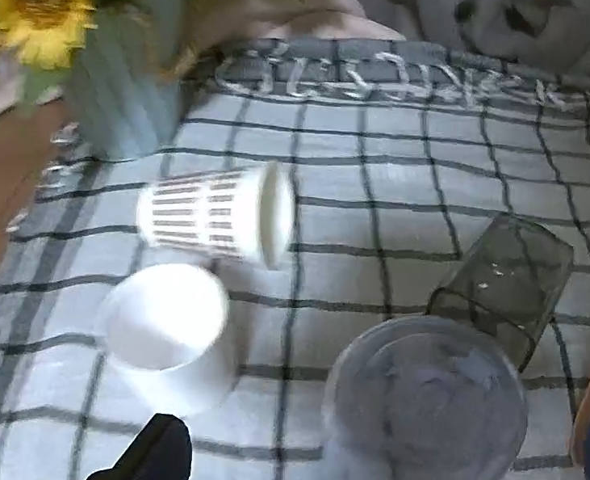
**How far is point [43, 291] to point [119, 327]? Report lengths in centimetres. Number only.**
13.3

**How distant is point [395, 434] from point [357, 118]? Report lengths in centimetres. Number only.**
39.0

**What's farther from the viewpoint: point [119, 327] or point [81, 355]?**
point [81, 355]

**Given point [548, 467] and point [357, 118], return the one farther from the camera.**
point [357, 118]

